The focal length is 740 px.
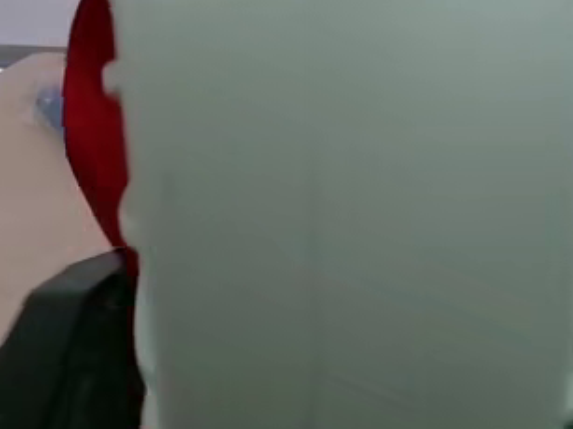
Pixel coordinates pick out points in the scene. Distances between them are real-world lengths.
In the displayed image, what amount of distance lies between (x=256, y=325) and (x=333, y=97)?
0.018m

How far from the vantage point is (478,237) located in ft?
0.186

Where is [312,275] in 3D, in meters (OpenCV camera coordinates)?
(0.002, 0.005, 0.056)

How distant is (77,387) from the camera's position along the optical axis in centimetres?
7.0

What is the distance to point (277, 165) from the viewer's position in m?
0.054

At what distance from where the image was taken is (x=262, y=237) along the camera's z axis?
2.16 inches

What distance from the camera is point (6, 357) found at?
70 millimetres

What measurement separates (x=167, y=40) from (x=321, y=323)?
0.024 m

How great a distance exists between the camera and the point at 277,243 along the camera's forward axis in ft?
0.181

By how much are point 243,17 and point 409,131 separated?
1.5 cm

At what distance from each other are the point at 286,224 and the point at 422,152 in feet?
0.038

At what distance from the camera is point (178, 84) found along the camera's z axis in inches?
2.05

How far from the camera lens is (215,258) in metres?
0.055

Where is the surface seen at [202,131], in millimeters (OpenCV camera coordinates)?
(-6, -6, 53)

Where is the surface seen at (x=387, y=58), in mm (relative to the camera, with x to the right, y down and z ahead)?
(7, -11, 53)

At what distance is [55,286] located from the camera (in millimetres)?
81
